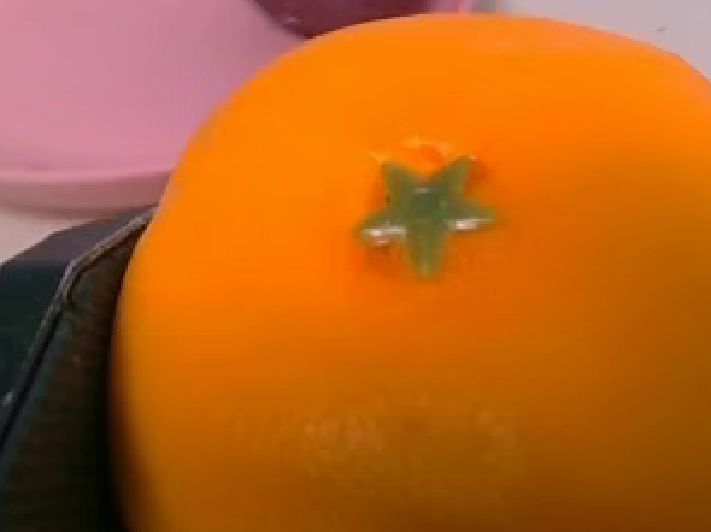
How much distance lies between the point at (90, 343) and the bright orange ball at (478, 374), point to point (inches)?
Approximately 1.2 in.
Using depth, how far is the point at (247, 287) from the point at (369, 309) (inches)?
~0.4 in
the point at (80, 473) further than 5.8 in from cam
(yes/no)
no
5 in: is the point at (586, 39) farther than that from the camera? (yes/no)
no
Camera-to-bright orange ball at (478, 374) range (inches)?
Roughly 2.6 in.
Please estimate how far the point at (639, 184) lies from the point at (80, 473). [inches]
Approximately 1.9 in.
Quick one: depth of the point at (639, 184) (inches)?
2.8 in from the camera.
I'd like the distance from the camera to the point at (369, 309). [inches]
Maybe 2.7 in.
